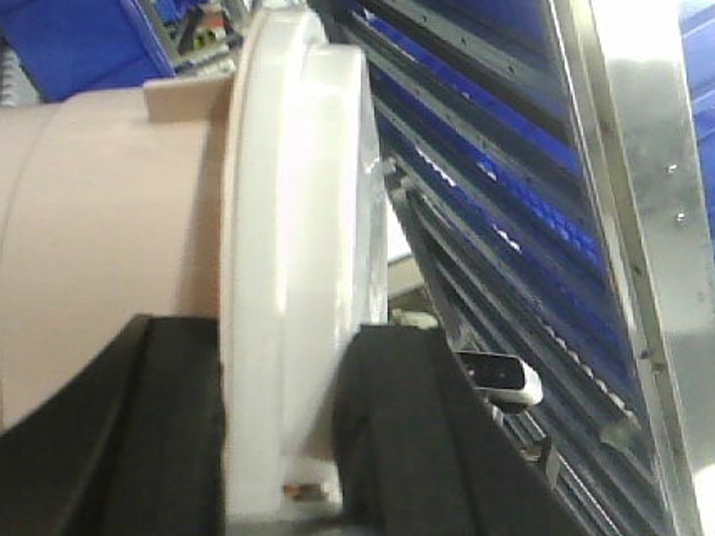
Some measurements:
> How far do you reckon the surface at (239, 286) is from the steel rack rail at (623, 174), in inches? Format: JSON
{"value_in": 28.5}
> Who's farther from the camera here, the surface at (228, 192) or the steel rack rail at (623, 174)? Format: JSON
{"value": "steel rack rail at (623, 174)"}
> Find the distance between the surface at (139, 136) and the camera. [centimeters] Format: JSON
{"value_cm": 13.7}
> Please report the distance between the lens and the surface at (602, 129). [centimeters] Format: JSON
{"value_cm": 76.0}
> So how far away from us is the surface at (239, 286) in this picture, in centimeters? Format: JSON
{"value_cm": 10.5}
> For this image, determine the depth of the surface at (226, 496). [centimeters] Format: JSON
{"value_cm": 10.2}
